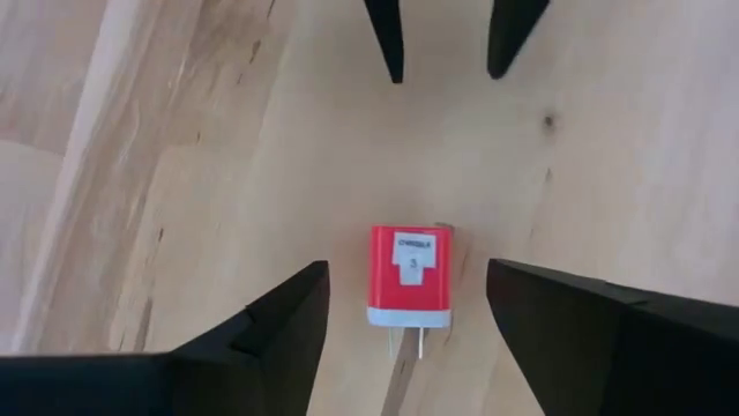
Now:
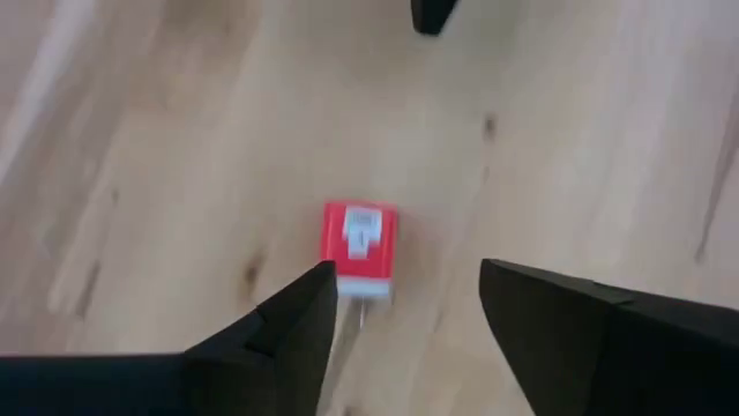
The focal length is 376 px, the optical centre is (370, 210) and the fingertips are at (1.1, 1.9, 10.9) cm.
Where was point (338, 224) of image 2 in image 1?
[387, 250]
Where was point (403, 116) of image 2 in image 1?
[450, 123]
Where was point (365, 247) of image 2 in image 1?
[419, 275]
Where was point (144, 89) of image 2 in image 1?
[179, 126]
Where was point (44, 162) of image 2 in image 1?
[93, 204]
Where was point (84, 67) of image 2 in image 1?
[122, 110]
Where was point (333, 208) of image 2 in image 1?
[380, 233]
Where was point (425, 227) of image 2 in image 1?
[484, 243]
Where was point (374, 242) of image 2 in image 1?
[429, 268]
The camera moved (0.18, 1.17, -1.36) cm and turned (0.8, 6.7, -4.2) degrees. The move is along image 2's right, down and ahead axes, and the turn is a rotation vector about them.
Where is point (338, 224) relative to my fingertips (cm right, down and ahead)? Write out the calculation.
Same point in image 1: (387, 250)
Lens distortion: small
With the camera's turn undone = (387, 250) rotated by (-0.8, -6.7, 4.2) degrees = (340, 255)
Disparity in y = 255 - 224 = 31 px
Pixels from centre = 255 - 210 = 45 px
Depth = (focal length · move down - pixels from centre · move ahead) / disparity = (376 · 1.17 - 45 · (-1.36)) / 31 = (439.92 - (-61.2)) / 31 = 501.12 / 31 = 16.2 cm
Right of the camera = (x - centre x) · depth / focal length = (338 - 370) · 16.2 / 376 = -1.4 cm
Down from the camera = (y - centre y) · depth / focal length = (224 - 210) · 16.2 / 376 = 0.6 cm
Offset = (right, down, depth) - fingertips = (-1.4, 0.6, 16.2) - (1.1, 1.9, 10.9) = (-2.5, -1.3, 5.3) cm
Would the fingertips close on that exact spot? no
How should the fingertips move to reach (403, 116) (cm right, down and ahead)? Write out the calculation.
Same point in image 1: (450, 123)
Lens distortion: small
With the camera's turn undone = (450, 123) rotated by (-0.8, -6.7, 4.2) degrees = (411, 134)
Disparity in y = 134 - 116 = 18 px
Pixels from centre = 134 - 210 = -76 px
Depth = (focal length · move down - pixels from centre · move ahead) / disparity = (376 · 1.17 - (-76) · (-1.36)) / 18 = (439.92 - 103.36) / 18 = 336.56 / 18 = 18.7 cm
Right of the camera = (x - centre x) · depth / focal length = (403 - 370) · 18.7 / 376 = 1.6 cm
Down from the camera = (y - centre y) · depth / focal length = (116 - 210) · 18.7 / 376 = -4.7 cm
Offset = (right, down, depth) - fingertips = (1.6, -4.7, 18.7) - (1.1, 1.9, 10.9) = (0.5, -6.6, 7.8) cm
Would the fingertips close on that exact spot? no
